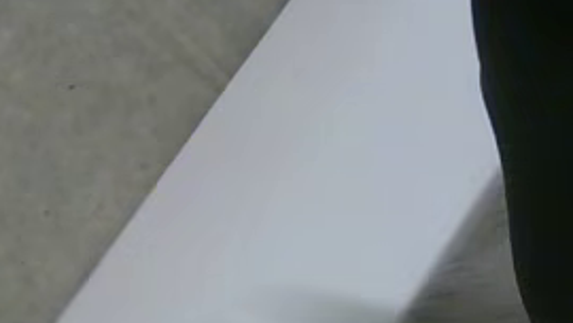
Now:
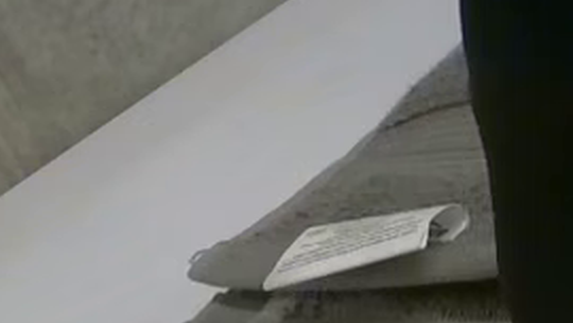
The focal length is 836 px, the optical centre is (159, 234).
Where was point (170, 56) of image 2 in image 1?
out of view
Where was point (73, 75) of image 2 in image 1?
out of view
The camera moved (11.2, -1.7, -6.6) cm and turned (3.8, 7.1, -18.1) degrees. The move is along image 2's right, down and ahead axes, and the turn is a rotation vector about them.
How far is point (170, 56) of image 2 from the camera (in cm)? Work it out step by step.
In image 1: out of view, so can't triangulate
Depth ≈ 73.0 cm
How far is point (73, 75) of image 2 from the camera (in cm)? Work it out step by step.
In image 1: out of view, so can't triangulate
Depth ≈ 69.4 cm
